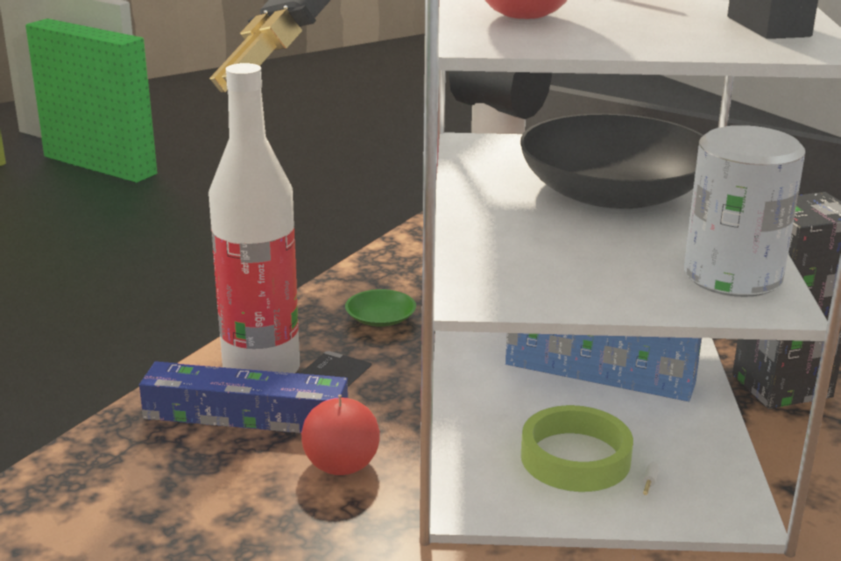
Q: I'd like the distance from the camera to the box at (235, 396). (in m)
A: 1.029 m
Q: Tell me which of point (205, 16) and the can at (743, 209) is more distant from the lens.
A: point (205, 16)
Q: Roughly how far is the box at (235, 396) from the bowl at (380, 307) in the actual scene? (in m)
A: 0.260 m
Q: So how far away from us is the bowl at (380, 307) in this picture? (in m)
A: 1.245 m
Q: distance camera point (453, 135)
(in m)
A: 1.163 m
